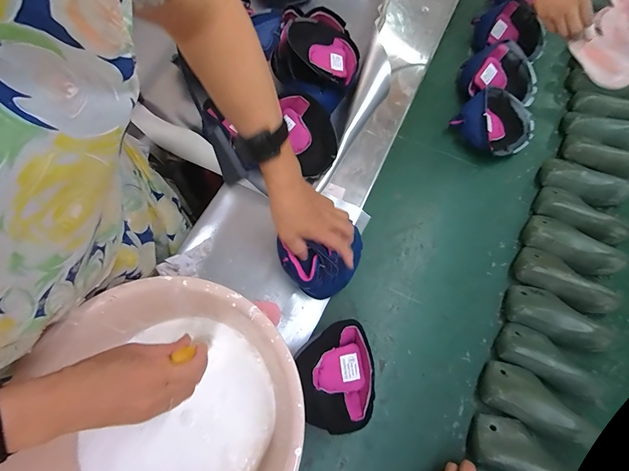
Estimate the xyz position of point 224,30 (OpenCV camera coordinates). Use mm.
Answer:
(-85, -192, 323)

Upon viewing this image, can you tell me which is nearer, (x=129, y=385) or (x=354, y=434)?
(x=129, y=385)

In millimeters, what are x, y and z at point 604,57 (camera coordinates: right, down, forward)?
(611, -376, 724)

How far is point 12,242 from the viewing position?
0.585 feet

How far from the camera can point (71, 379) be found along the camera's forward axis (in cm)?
30.8

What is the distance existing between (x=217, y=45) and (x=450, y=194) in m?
0.50

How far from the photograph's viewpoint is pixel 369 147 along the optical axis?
65.6cm

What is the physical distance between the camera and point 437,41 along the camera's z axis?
78.0cm

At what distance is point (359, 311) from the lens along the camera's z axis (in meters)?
0.57

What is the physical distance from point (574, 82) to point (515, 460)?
79.4 cm

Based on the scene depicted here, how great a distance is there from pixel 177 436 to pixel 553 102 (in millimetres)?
964

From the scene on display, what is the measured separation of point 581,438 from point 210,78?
0.64 meters

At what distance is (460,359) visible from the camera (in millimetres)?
550

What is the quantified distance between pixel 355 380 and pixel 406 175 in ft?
1.29

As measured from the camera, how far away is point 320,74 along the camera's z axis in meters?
0.62

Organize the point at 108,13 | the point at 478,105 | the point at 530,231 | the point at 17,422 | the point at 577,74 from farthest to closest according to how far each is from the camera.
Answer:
the point at 577,74
the point at 478,105
the point at 530,231
the point at 17,422
the point at 108,13

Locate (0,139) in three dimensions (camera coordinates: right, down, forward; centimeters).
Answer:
(-14.3, -4.4, 15.7)

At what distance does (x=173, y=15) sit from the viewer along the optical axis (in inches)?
12.25

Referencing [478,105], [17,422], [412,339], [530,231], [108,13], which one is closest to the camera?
[108,13]

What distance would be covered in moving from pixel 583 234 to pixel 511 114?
0.28m

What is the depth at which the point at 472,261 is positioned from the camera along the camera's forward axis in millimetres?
616

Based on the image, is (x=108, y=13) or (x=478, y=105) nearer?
(x=108, y=13)

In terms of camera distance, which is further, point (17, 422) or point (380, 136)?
point (380, 136)
